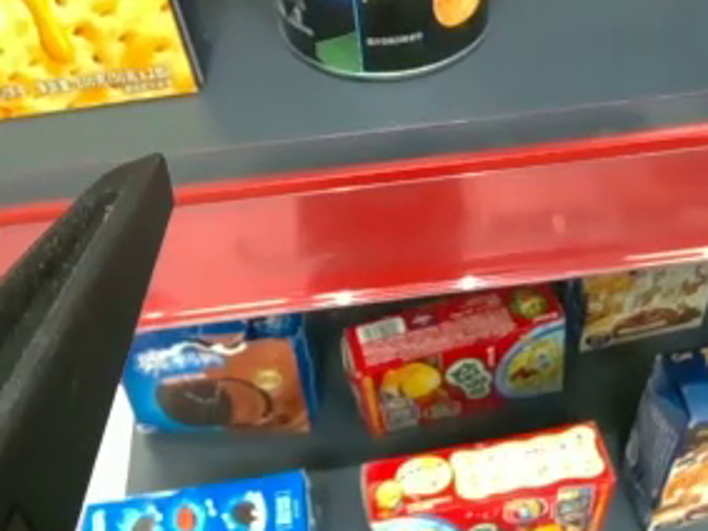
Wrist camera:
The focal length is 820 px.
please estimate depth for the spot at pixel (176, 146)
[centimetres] Roughly 22.1 centimetres from the viewpoint.
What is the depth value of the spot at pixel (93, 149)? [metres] Its depth is about 0.224 metres.
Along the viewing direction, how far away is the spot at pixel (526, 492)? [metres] About 0.467 metres.
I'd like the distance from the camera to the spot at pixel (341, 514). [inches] The depth is 21.5 inches.
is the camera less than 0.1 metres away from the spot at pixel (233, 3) No
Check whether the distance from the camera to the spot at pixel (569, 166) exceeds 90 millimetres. Yes
